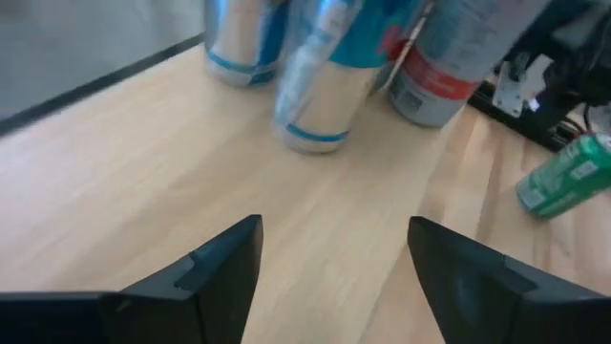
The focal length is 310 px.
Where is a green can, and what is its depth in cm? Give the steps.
Pixel: (571, 177)
Edge pixels: (556, 154), (585, 200)
Span in pixels = √((585 - 556)² + (200 - 154)²) = 54 px
Real span ≈ 6.3 cm
Distance = focal length × real span / span in pixels = 310 × 6.3 / 54 = 36.2 cm
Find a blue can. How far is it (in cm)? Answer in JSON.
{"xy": [345, 32], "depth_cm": 13.6}
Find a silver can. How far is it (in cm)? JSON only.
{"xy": [244, 23], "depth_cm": 17.4}
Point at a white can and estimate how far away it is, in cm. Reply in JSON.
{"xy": [474, 28], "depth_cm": 17.5}
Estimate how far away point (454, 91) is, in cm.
20.6
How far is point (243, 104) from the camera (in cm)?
20.4
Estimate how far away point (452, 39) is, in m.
0.186
